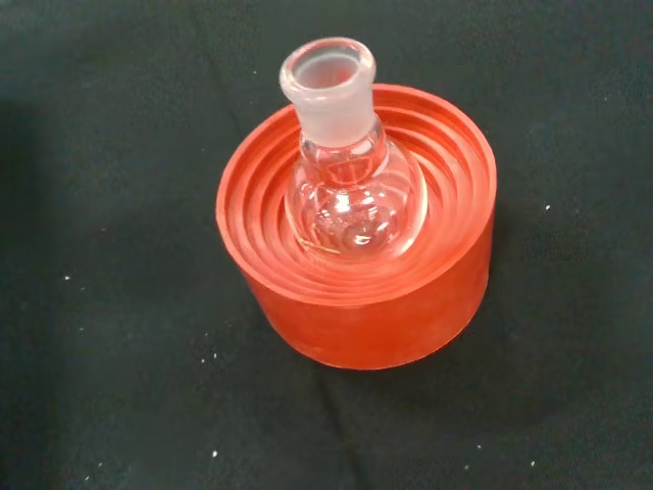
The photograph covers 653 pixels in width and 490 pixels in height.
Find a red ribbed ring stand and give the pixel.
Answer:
[358, 295]

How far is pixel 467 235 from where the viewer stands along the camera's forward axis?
0.194m

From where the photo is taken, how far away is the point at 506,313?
0.741ft

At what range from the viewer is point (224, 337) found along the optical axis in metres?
0.242

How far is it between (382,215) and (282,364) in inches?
2.68

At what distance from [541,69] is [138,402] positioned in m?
0.227

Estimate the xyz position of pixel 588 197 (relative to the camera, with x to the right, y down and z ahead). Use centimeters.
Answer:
(10.2, -1.9, 24.7)

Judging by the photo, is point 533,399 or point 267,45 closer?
point 533,399

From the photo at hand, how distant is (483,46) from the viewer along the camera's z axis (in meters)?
0.306

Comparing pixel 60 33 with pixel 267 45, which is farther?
pixel 60 33

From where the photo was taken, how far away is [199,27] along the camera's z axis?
14.01 inches

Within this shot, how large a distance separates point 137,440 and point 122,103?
0.184 meters

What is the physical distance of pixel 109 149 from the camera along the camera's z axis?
0.313 meters

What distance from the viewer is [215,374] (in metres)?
0.234

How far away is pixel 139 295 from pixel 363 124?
0.409 ft

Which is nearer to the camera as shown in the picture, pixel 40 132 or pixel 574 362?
pixel 574 362

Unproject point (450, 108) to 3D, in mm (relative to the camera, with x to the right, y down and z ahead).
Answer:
(42, -48, 218)

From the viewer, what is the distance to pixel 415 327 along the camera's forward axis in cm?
20.2

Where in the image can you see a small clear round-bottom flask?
(351, 194)
